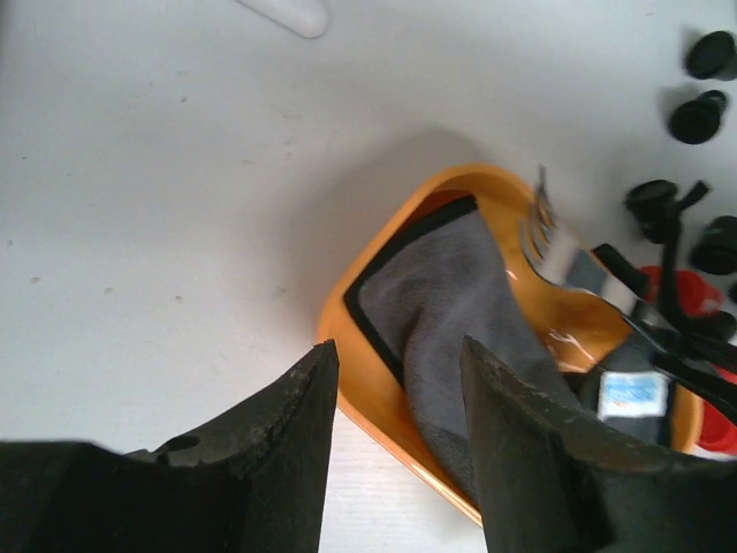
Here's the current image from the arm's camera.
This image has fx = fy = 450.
camera-to-spot at (424, 340) distance: 10.9 inches
camera-to-spot at (616, 293) distance: 7.7 inches
the spot at (555, 347) range from camera: 13.1 inches
the spot at (411, 424) or the spot at (586, 50) in front: The spot at (411, 424)
range the spot at (616, 293) to the spot at (586, 50): 9.9 inches
the spot at (488, 152) camera depth: 12.8 inches
